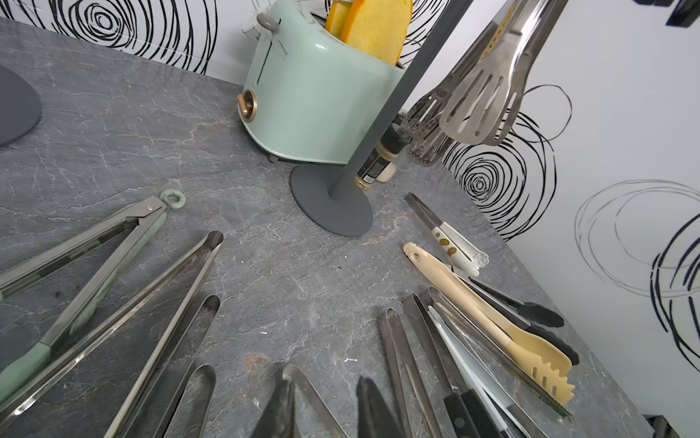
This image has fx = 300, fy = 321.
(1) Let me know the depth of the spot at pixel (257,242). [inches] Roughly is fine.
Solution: About 13 in from the camera.
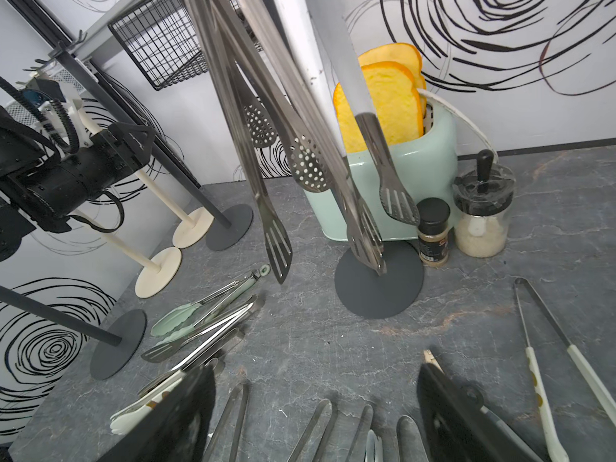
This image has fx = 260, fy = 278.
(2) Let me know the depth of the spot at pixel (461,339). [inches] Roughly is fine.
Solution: About 12 in from the camera.
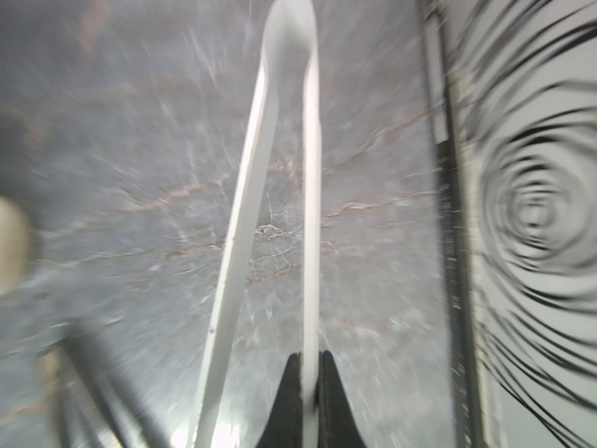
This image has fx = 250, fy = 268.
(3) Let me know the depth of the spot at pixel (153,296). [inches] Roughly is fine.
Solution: About 7 in from the camera.
